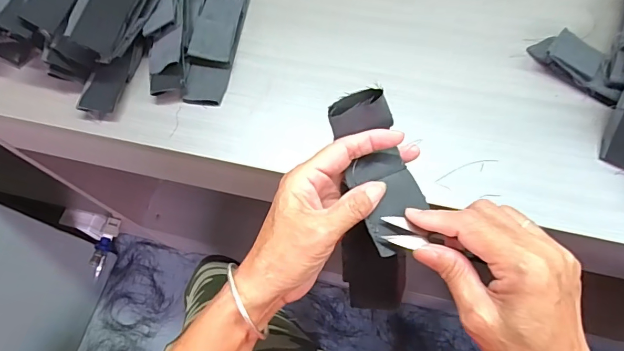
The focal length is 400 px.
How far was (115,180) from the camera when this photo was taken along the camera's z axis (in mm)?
797

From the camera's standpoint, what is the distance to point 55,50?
1.405 feet

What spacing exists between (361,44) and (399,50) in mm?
48

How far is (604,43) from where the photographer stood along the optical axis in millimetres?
447

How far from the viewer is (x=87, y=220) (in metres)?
0.990

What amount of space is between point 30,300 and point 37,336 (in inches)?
3.84

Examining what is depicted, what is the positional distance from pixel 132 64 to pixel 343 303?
32.11 inches

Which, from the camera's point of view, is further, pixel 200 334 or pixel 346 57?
pixel 346 57

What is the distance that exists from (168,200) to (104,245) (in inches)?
6.87

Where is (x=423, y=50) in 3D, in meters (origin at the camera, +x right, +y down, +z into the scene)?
(0.138, -0.155, 0.496)

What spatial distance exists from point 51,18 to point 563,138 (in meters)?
0.552

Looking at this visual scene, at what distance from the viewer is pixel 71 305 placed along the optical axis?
101.6 centimetres

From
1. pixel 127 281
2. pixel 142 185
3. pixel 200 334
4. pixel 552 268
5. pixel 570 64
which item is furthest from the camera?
pixel 127 281

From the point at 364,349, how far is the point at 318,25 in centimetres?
83.0

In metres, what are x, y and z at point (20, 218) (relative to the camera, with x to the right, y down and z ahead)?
(-0.615, 0.091, 0.845)

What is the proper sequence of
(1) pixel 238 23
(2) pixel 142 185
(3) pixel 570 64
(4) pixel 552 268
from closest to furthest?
(4) pixel 552 268, (3) pixel 570 64, (1) pixel 238 23, (2) pixel 142 185

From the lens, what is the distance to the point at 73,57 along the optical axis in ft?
1.431

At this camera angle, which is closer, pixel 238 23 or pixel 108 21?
pixel 108 21

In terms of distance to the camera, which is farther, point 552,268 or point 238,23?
point 238,23

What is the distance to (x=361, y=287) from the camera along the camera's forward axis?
329mm

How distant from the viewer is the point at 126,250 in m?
1.155

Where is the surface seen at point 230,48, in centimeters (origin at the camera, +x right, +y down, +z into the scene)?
(-9.4, -14.8, 46.5)

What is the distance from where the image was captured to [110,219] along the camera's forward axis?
0.937 metres
